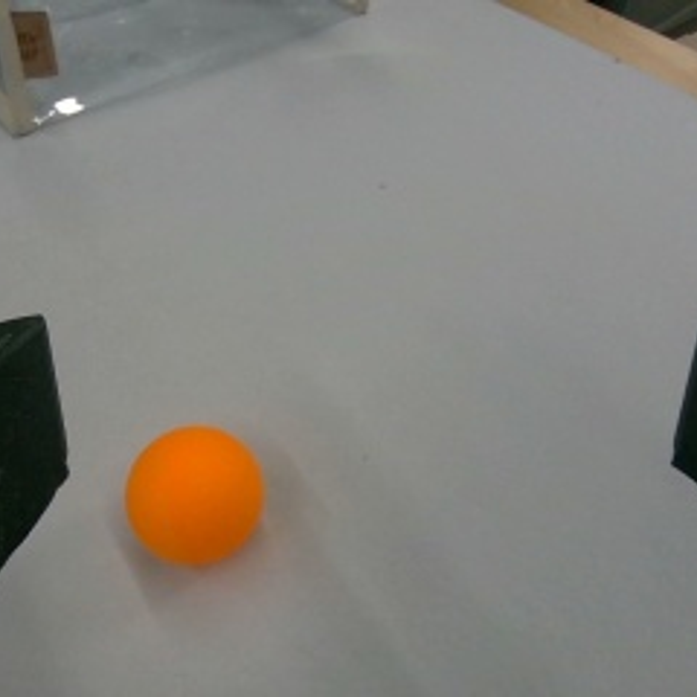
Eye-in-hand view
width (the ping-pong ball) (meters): 0.038
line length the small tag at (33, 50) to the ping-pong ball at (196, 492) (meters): 0.259
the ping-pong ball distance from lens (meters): 0.172
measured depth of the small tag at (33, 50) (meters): 0.312
